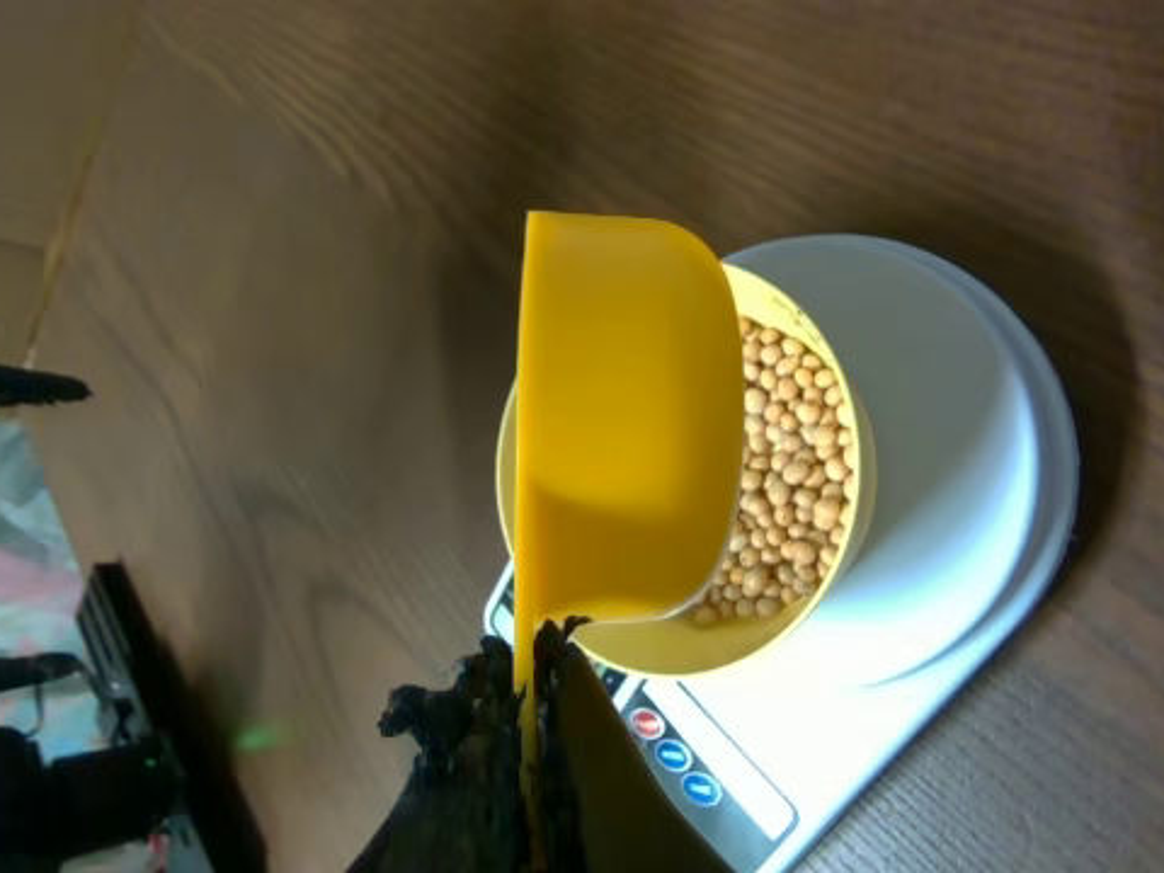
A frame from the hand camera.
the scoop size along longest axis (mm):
58
